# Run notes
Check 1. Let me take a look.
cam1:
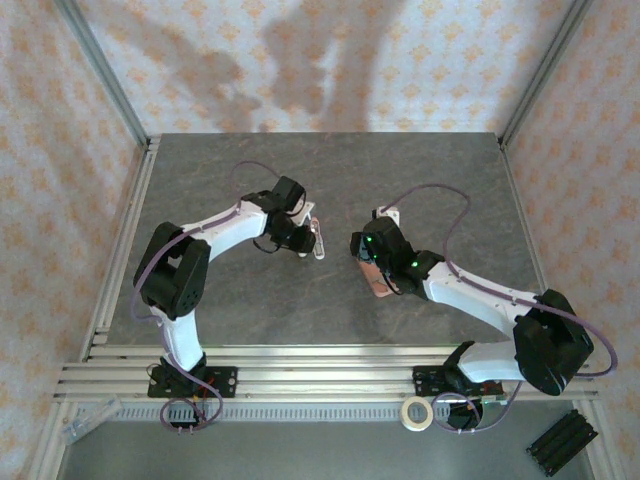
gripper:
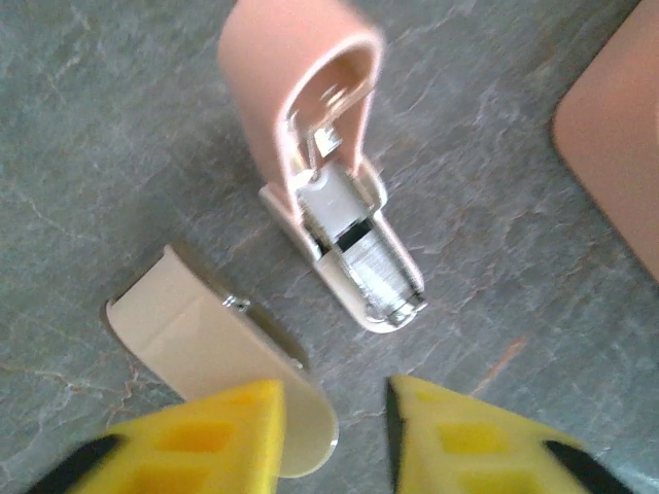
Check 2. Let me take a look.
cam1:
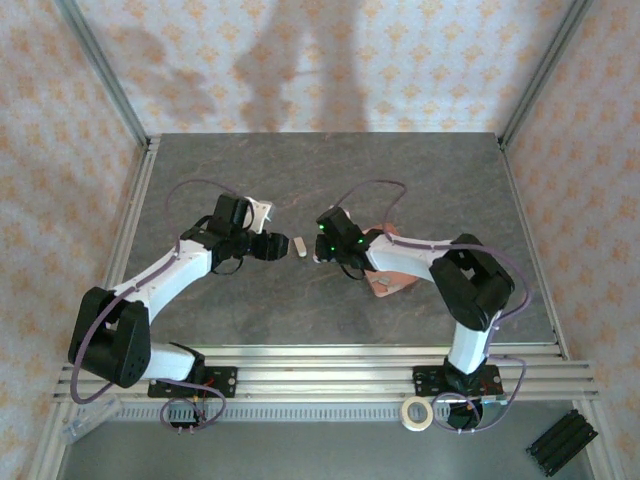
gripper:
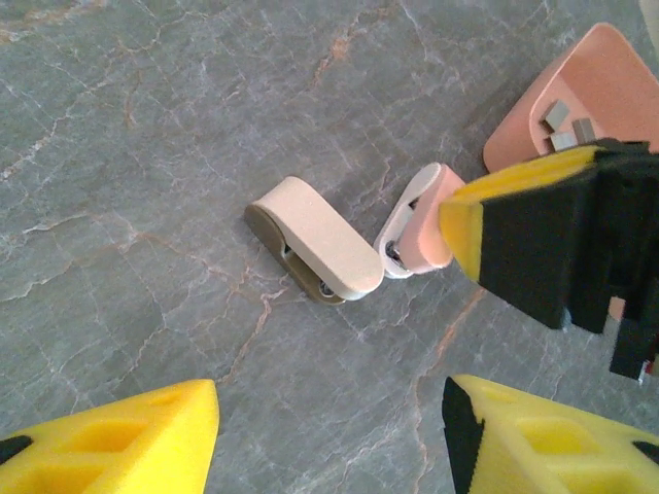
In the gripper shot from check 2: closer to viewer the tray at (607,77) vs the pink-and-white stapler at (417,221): The pink-and-white stapler.
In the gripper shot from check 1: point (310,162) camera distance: 10.1 cm.
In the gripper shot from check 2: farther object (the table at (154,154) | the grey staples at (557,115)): The grey staples.
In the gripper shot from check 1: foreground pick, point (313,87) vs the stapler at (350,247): Point (313,87).
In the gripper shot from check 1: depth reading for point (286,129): 6.2 cm.
